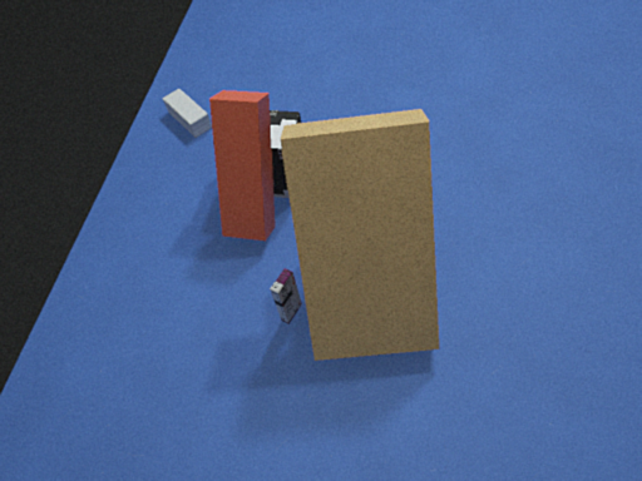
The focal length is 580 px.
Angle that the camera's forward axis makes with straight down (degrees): 36
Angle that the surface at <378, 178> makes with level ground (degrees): 60
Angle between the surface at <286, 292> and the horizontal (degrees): 89
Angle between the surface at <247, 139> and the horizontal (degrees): 63
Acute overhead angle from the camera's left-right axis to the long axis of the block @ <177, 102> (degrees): 50
